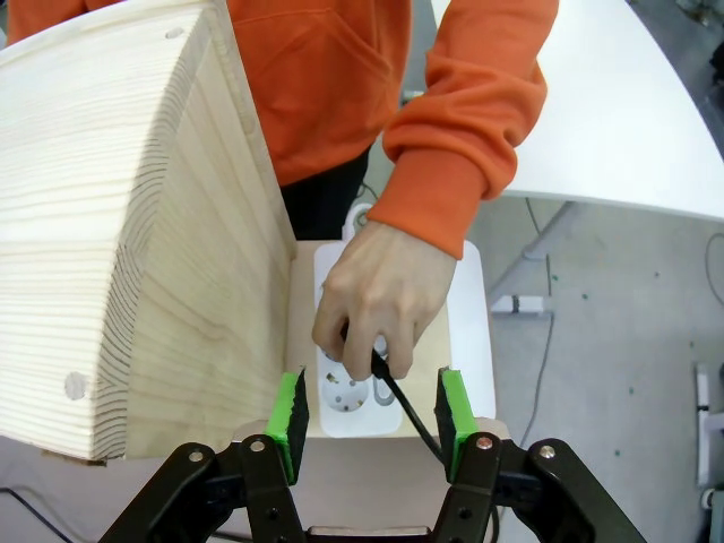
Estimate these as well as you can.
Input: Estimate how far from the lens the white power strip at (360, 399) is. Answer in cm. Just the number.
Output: 33.3
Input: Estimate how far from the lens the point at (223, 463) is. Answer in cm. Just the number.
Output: 10.0
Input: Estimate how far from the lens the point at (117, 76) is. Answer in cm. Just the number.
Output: 13.0
